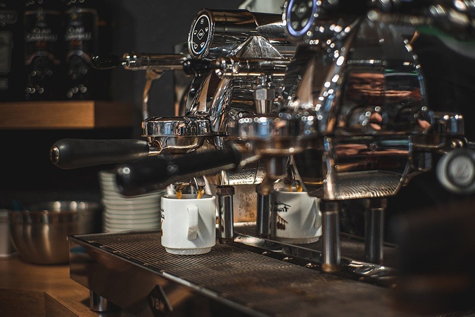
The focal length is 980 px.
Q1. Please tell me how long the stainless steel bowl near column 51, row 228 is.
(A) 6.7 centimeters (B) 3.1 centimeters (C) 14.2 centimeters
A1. C

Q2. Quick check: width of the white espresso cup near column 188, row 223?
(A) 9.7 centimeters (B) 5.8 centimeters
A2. B

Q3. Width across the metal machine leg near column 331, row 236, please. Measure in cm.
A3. 1.6 centimeters

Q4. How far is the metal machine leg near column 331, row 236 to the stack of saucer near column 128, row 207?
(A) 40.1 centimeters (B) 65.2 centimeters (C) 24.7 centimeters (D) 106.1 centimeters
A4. B

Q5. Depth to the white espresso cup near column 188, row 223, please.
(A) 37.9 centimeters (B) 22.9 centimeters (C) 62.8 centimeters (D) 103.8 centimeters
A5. D

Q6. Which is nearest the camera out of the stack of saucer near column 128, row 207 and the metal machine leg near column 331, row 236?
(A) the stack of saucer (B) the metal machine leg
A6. B

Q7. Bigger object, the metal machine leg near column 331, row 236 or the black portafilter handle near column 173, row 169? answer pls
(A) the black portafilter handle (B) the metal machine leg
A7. A

